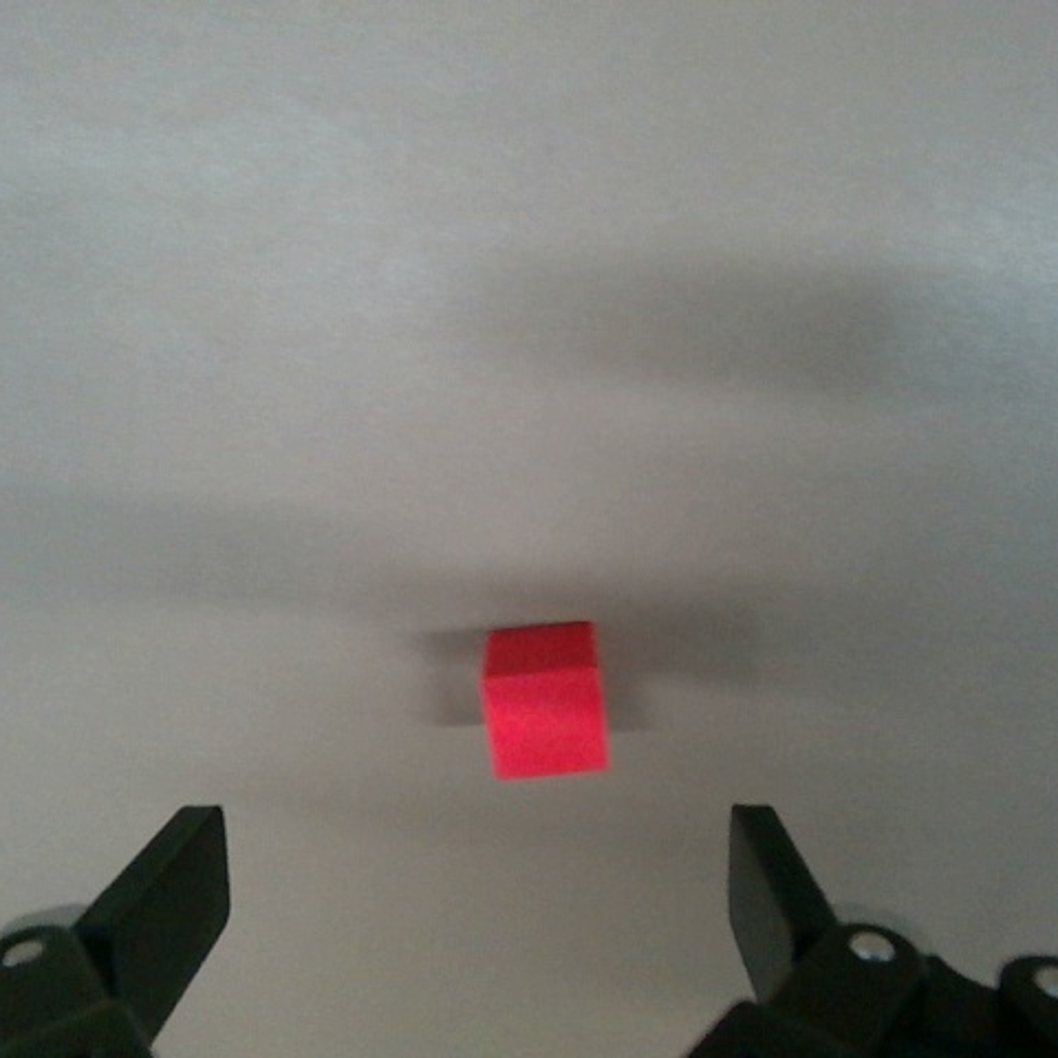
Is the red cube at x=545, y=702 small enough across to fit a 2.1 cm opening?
No
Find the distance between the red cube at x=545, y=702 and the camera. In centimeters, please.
Estimated at 24.3 cm.
